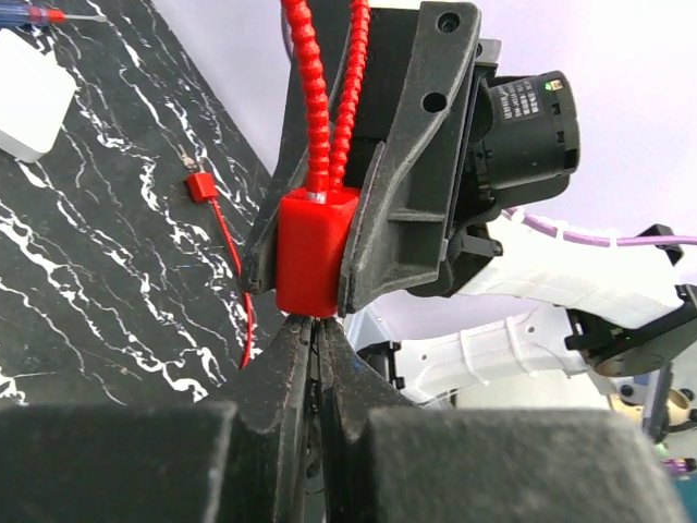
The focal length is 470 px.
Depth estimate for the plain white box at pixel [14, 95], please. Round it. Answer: 38 cm
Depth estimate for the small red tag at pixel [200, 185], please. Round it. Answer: 56 cm
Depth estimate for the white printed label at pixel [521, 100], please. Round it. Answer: 25 cm
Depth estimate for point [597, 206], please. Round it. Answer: 71 cm
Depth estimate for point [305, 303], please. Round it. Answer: 12 cm
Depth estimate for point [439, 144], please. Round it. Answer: 18 cm
